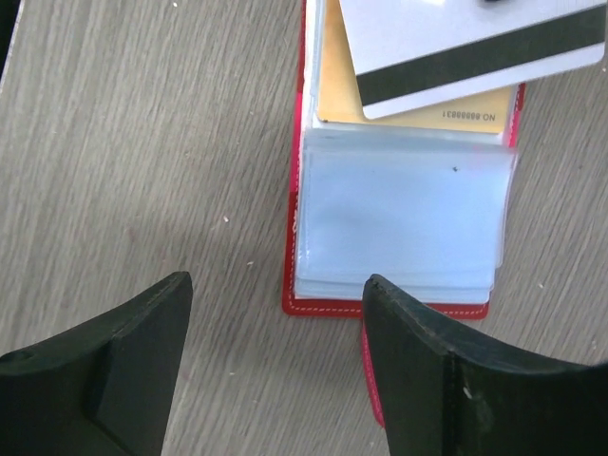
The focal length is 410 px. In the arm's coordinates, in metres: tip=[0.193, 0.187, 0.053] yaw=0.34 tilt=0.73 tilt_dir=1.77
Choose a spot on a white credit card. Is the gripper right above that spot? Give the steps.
White credit card: at (439, 49)
Where the gripper would land: (263, 257)
Gap right in the image ~ 0.065 m
Gap up in the image ~ 0.085 m
Image right, in the arm's axes = (cos(yaw), sin(yaw)) = (cos(0.34), sin(0.34)) = (0.943, 0.333)
Image up, in the arm's axes = (-sin(yaw), cos(yaw)) = (-0.333, 0.943)
Move = gap right * image right + gap up * image up = 0.065 * (0.943, 0.333) + 0.085 * (-0.333, 0.943) = (0.033, 0.102) m
Target = tip + move = (0.193, 0.187) + (0.033, 0.102) = (0.226, 0.289) m
Length of the move = sqrt(0.033**2 + 0.102**2) = 0.107 m
Lined up (within 0.02 m)? 0.107 >= 0.02, so no
